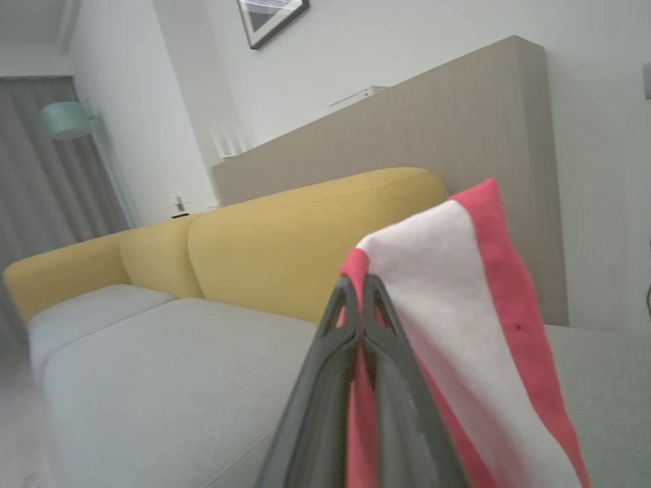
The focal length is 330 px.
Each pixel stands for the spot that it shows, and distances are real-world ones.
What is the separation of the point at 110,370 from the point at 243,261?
1.549 ft

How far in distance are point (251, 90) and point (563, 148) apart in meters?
1.45

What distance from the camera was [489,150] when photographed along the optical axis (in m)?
0.78

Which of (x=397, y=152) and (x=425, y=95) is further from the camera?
(x=397, y=152)

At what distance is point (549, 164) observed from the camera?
81.9 cm

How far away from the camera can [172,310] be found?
1.29 m

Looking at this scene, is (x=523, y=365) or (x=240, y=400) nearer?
(x=523, y=365)

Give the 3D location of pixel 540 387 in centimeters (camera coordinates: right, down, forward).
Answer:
(7.7, 5.1, 10.8)

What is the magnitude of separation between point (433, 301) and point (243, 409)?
0.55 metres

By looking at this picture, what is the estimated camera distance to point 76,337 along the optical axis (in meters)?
1.28

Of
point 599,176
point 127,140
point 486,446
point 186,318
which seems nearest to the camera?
point 486,446

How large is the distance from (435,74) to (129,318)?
1.34 meters

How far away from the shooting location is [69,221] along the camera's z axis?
2944 millimetres

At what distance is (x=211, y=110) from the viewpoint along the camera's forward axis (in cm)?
181.6

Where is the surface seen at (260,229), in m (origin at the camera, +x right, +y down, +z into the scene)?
(-0.195, -0.043, 1.038)

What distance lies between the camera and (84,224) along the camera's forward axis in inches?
118.38

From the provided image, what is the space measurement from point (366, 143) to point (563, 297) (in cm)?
75.4

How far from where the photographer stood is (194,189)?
77.59 inches

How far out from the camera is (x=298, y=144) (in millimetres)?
1263

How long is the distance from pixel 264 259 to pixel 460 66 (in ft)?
2.45

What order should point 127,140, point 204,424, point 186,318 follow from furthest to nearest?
point 127,140, point 186,318, point 204,424

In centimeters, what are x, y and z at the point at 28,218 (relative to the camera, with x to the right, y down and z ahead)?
(-232.9, -19.9, 276.7)

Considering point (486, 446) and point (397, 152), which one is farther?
point (397, 152)
